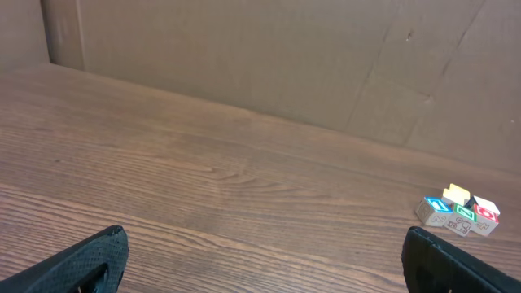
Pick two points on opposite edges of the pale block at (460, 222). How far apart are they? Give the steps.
True size ≈ 3.9 cm
Edges: (455, 233), (467, 209)
Apparent size = √((467 − 455)² + (233 − 209)²) = 27 px
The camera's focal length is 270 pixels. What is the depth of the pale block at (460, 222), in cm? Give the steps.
Depth = focal length × true size ÷ apparent size = 270 × 3.9 ÷ 27 = 39.0 cm
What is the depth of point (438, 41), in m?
0.52
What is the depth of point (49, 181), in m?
0.31
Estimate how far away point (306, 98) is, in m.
0.60
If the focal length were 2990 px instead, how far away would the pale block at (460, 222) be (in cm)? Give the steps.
Depth = focal length × true size ÷ apparent size = 2990 × 3.9 ÷ 27 = 431.9 cm
